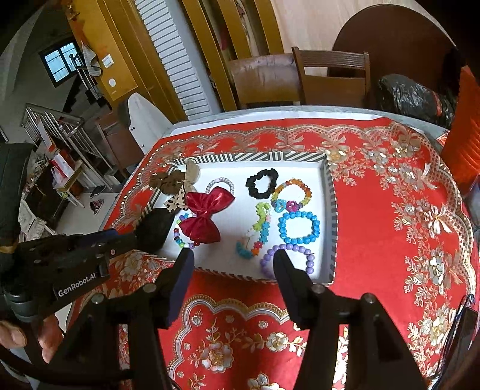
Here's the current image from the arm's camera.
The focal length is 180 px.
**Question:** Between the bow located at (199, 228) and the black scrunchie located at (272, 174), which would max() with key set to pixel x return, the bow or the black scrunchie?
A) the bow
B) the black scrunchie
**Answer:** B

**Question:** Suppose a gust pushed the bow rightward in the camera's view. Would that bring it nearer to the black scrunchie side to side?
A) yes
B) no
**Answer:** A

